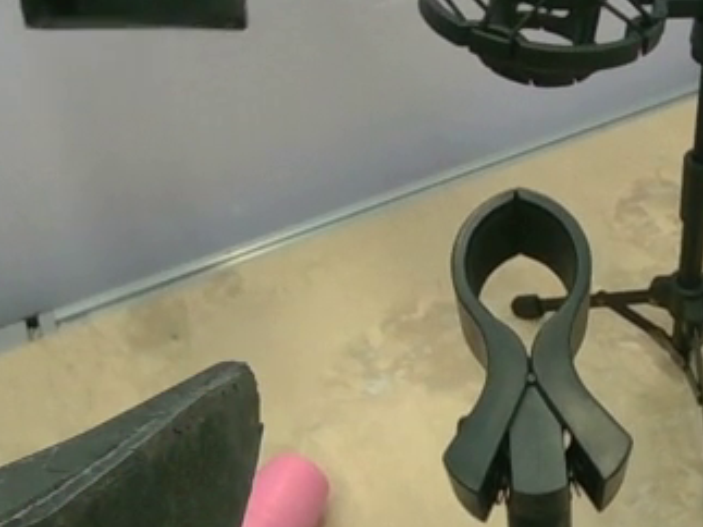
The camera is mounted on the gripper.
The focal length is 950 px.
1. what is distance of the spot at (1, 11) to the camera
approx. 61.8 centimetres
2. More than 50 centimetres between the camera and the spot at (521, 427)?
no
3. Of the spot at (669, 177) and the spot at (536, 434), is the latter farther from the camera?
no
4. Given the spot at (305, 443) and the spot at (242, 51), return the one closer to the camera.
the spot at (305, 443)
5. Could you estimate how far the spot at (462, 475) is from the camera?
approx. 26.2 centimetres
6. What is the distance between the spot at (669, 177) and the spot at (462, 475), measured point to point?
approx. 49.3 centimetres
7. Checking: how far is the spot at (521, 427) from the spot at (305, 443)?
approx. 31.4 centimetres
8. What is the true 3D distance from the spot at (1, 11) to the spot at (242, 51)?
approx. 14.8 centimetres
